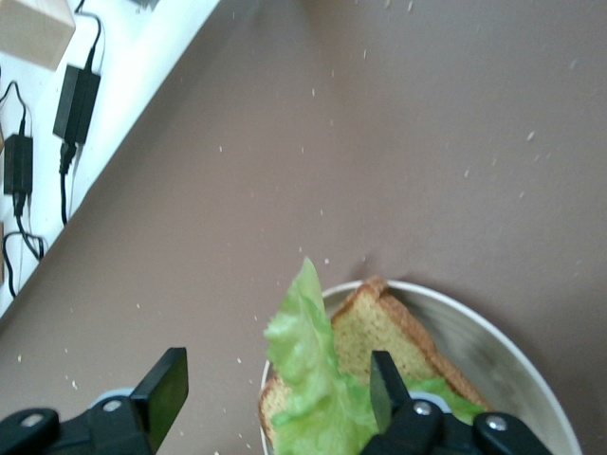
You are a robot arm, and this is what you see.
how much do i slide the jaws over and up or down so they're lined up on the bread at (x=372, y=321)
Right 50mm / up 0mm.

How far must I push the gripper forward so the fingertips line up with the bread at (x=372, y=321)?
49mm.

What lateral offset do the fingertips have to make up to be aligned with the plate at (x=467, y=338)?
Right 103mm.

